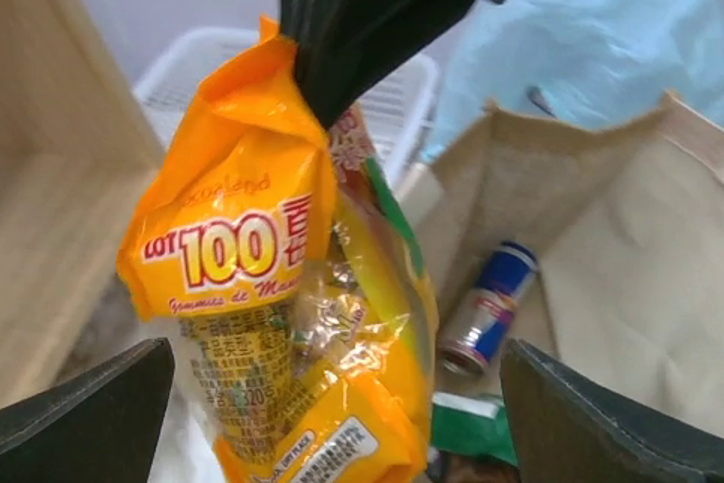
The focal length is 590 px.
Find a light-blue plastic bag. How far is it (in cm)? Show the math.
Pixel: (606, 26)
Endpoints: (461, 40), (718, 11)
Size in pixels = sqrt((718 - 461)^2 + (40 - 11)^2) = 259 px
Real size: about 24.9 cm
Distance from the camera = focal length * real size / size in pixels = 590 * 24.9 / 259 = 56.7 cm
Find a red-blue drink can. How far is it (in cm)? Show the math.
Pixel: (472, 336)
Endpoints: (449, 370), (530, 251)
Size in pixels = sqrt((530 - 449)^2 + (370 - 251)^2) = 144 px
Real size: about 14.1 cm
Distance from the camera = focal length * real size / size in pixels = 590 * 14.1 / 144 = 57.8 cm
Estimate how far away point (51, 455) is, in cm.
9.3
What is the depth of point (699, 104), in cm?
54.4
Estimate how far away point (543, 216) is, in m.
0.526
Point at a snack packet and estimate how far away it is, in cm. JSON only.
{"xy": [273, 257], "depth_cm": 15.6}
